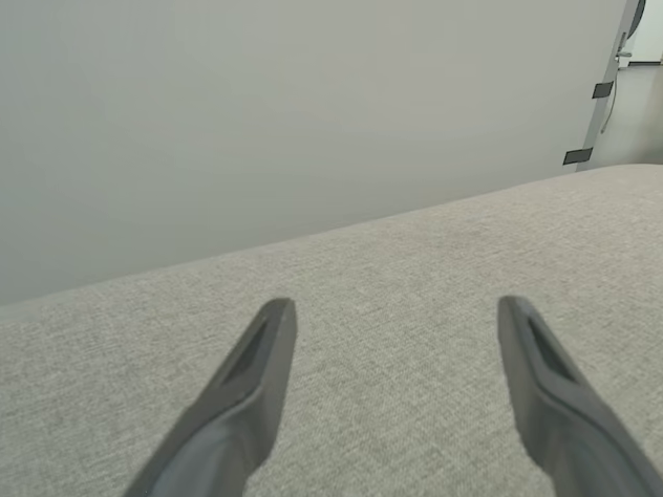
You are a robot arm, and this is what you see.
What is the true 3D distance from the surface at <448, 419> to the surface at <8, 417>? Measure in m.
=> 0.125 meters
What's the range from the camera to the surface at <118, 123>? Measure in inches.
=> 16.0 inches
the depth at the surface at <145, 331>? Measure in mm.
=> 189 millimeters
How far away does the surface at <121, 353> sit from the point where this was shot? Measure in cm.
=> 17.6 centimeters
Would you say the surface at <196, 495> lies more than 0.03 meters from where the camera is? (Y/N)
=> Y
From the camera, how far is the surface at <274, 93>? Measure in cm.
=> 45.9 centimeters
